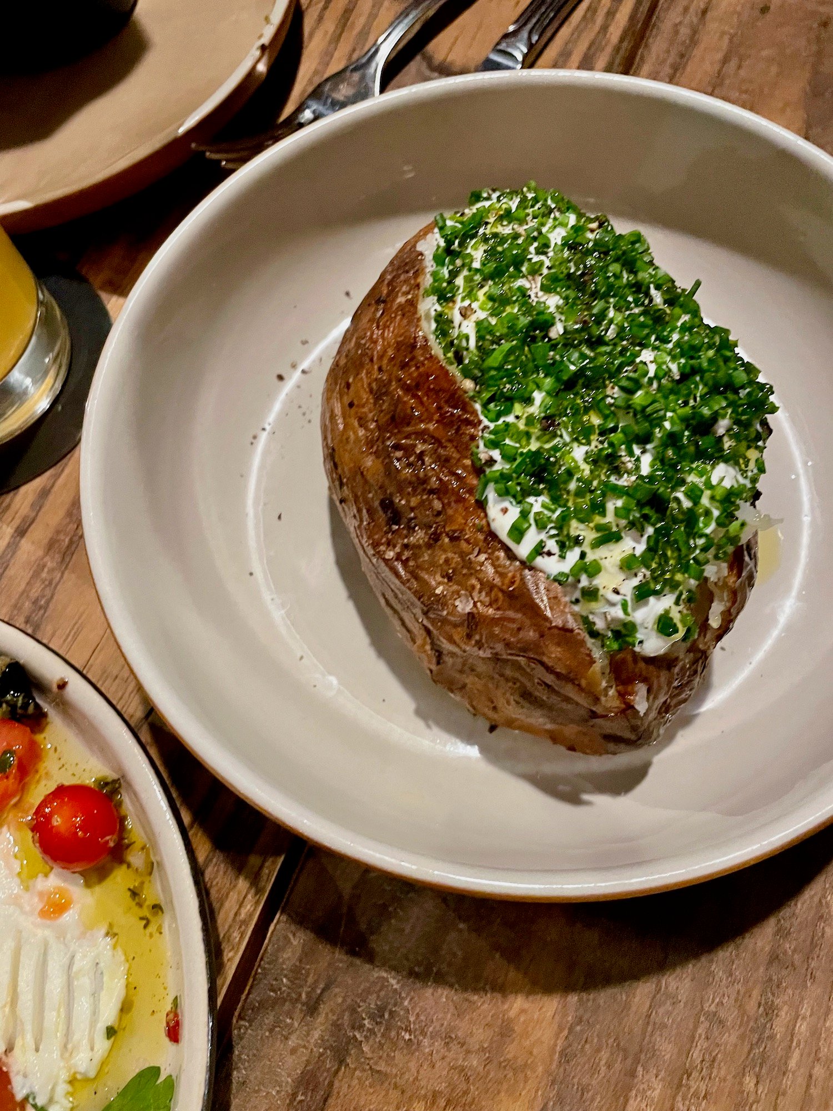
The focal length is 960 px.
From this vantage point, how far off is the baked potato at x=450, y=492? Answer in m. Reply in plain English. From where the picture was taken, the baked potato at x=450, y=492 is about 0.254 meters away.
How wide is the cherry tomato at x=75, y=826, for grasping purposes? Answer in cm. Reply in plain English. In reality, the cherry tomato at x=75, y=826 is 2.5 centimeters wide.
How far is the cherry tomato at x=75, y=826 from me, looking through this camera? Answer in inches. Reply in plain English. Looking through the camera, the cherry tomato at x=75, y=826 is about 10.5 inches away.
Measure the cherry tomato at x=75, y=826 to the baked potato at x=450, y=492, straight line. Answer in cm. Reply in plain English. distance from the cherry tomato at x=75, y=826 to the baked potato at x=450, y=492 is roughly 13.9 centimeters
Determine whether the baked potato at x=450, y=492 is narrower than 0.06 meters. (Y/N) N
